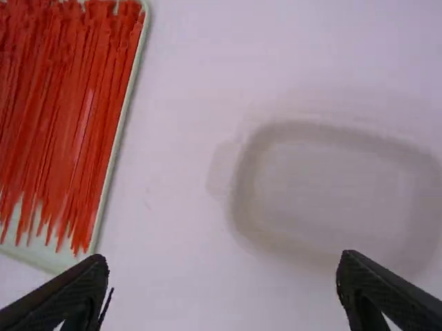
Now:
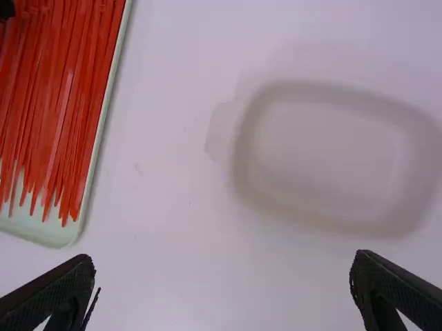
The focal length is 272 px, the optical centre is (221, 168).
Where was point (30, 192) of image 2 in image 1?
[46, 223]
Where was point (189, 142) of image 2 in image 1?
[194, 178]
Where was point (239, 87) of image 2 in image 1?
[242, 126]
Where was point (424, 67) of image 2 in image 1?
[427, 106]
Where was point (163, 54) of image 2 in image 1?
[171, 95]
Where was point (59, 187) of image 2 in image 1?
[72, 219]
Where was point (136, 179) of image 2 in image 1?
[143, 213]
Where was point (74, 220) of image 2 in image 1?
[84, 251]
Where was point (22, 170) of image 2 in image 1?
[40, 202]
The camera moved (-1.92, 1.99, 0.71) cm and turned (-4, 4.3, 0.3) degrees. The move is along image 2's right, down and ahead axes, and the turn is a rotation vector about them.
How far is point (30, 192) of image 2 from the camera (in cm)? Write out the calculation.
In image 1: (46, 223)
Lens distortion: small
With the camera's turn undone = (46, 223) rotated by (4, -4.3, -0.3) degrees = (18, 207)
Shift in y = 207 - 192 = 15 px
Pixels from centre = 207 - 168 = 39 px
Depth = (focal length * move down - pixels from centre * move ahead) / shift = (272 * 1.99 - 39 * 0.71) / 15 = (541.28 - 27.69) / 15 = 513.59 / 15 = 34.2 cm
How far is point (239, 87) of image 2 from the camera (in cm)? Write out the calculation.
In image 1: (242, 126)
Lens distortion: small
With the camera's turn undone = (242, 126) rotated by (4, -4.3, -0.3) degrees = (221, 106)
Shift in y = 106 - 87 = 19 px
Pixels from centre = 106 - 168 = -62 px
Depth = (focal length * move down - pixels from centre * move ahead) / shift = (272 * 1.99 - (-62) * 0.71) / 19 = (541.28 - (-44.02)) / 19 = 585.3 / 19 = 30.8 cm
